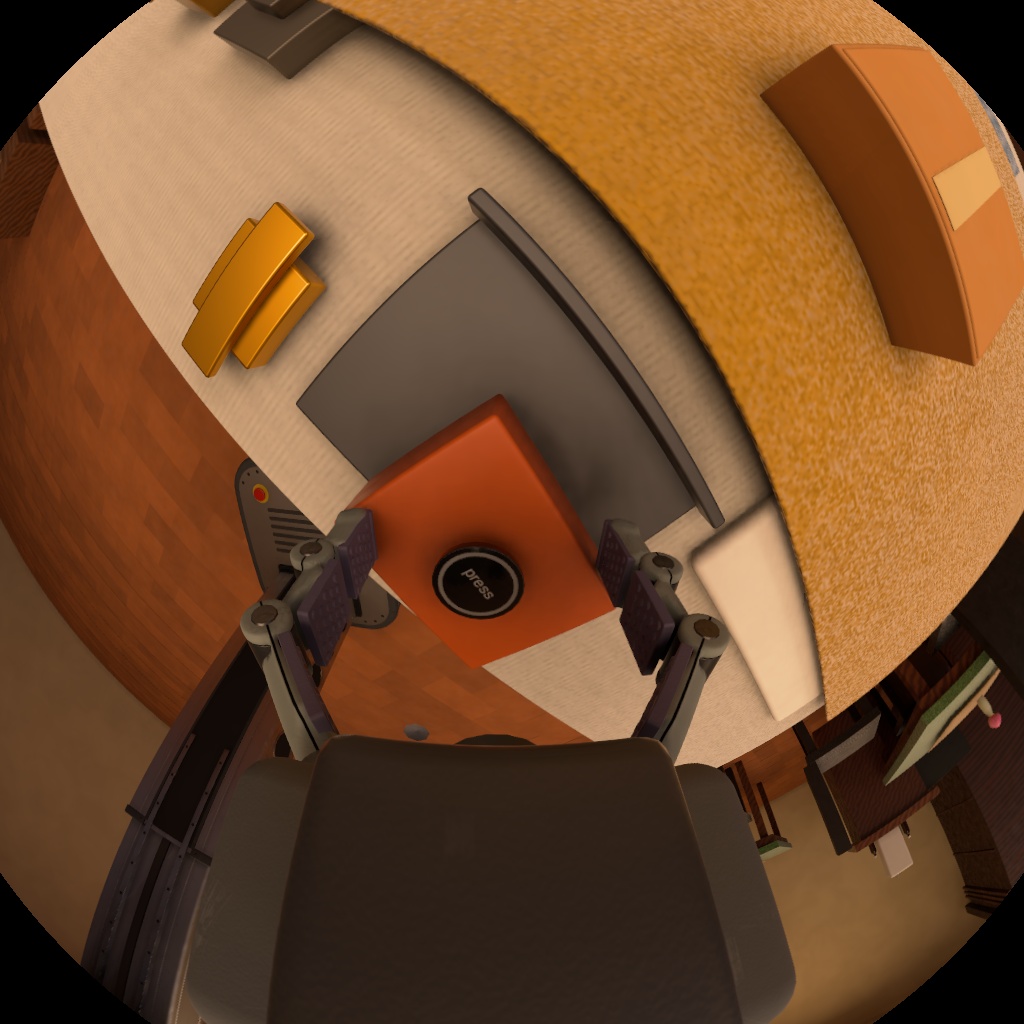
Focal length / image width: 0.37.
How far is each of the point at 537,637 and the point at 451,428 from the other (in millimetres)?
100

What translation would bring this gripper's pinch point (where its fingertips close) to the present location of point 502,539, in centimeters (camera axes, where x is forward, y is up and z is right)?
(0.4, 0.4, 0.5)

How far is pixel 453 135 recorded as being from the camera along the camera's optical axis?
0.112m

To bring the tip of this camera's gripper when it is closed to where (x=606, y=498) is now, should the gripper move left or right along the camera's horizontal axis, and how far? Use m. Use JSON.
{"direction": "right", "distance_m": 0.057}

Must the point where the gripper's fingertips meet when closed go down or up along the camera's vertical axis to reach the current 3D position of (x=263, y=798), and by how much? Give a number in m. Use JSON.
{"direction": "down", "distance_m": 0.024}

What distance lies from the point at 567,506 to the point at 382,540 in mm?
82

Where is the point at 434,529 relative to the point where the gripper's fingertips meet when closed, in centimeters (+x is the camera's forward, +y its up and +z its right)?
(0.2, 0.7, -2.0)

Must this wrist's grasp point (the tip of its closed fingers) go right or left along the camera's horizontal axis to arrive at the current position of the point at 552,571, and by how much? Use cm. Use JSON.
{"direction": "right", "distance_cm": 2.5}

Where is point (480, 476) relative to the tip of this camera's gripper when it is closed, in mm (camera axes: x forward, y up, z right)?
(-7, 26, -2)

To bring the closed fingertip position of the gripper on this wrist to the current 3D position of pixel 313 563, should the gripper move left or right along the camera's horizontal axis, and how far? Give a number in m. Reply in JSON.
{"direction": "left", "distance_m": 0.051}

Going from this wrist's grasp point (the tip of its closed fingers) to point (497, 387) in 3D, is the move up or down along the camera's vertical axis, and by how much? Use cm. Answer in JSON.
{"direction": "up", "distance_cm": 7.0}

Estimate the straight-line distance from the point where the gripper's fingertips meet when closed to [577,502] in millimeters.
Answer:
68

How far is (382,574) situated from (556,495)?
80 mm

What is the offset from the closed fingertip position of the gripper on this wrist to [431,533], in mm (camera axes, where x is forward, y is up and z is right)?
(3, 6, -22)

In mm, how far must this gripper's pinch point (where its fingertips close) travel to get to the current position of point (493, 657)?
66

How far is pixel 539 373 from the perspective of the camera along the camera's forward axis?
0.160 meters

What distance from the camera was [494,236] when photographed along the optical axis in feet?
0.433

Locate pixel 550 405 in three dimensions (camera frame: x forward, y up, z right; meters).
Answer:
(0.167, 0.049, 0.018)

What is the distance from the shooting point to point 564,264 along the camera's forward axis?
14.4cm

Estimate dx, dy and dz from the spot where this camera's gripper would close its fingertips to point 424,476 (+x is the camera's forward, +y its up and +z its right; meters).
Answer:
(-0.007, 0.027, -0.022)
